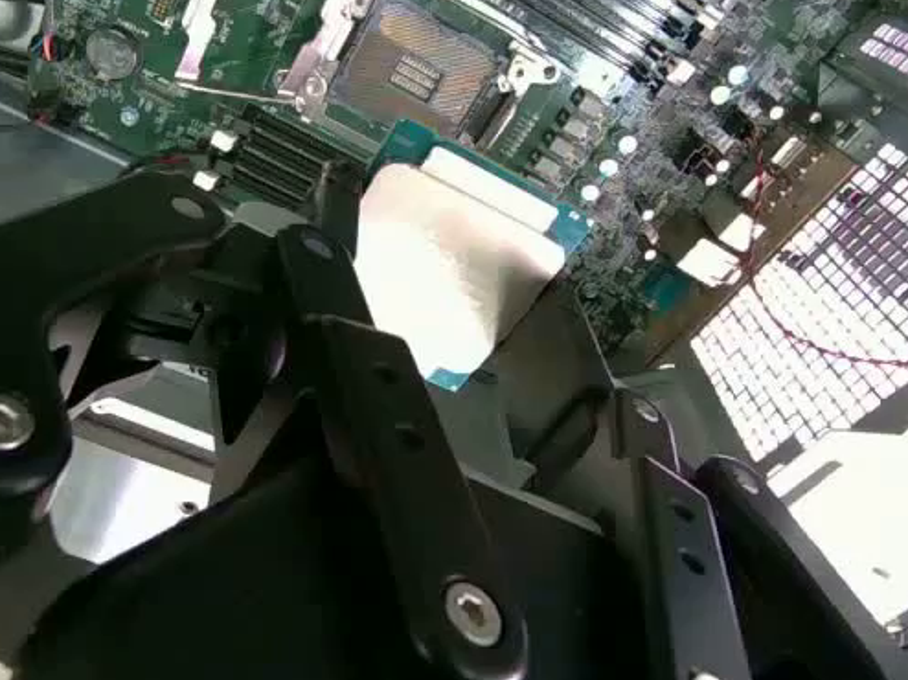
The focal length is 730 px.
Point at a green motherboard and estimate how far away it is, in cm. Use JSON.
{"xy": [598, 26], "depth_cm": 28.7}
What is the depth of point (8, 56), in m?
0.32
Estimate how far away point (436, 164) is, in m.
0.15
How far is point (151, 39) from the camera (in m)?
0.29
